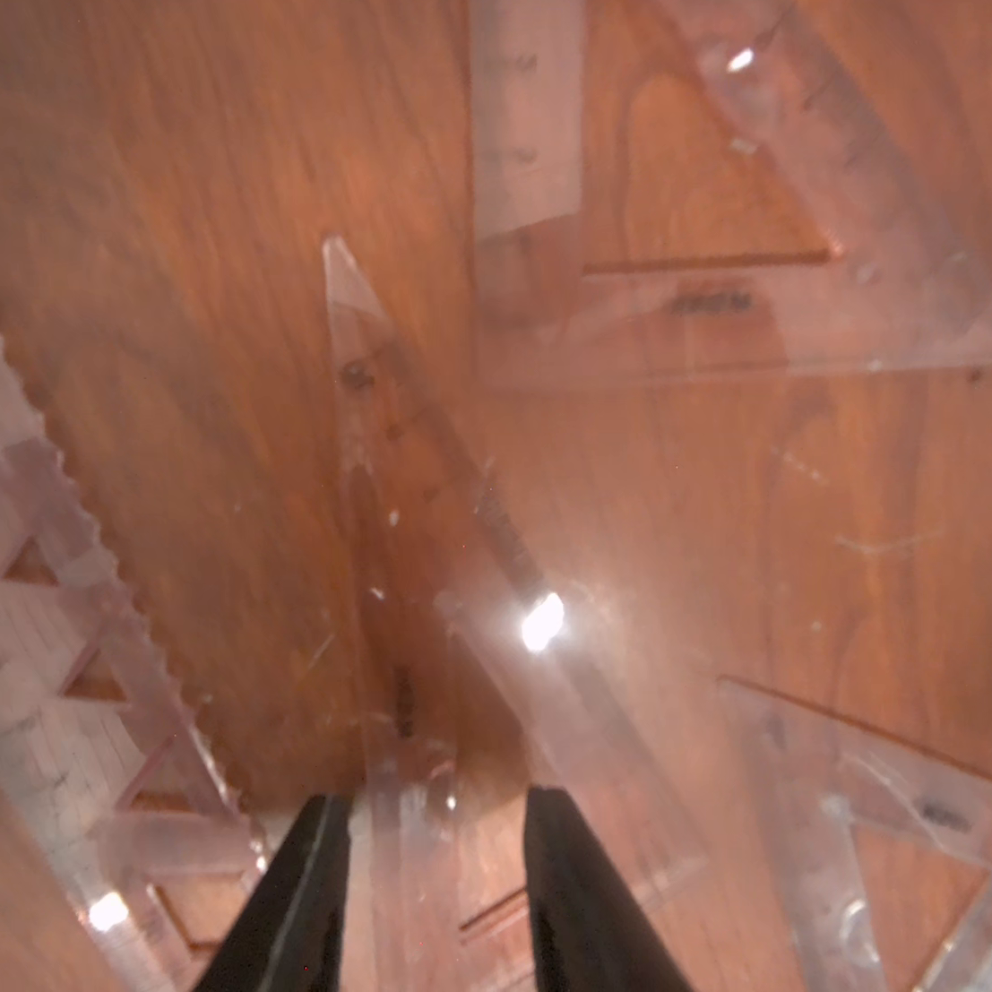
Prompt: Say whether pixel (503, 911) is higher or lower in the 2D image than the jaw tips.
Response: lower

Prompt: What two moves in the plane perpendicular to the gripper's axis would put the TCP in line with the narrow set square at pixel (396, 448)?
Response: left 0.8 cm; up 4.8 cm

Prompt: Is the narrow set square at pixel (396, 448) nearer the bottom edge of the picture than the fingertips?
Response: no

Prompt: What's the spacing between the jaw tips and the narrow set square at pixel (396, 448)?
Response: 5.3 cm

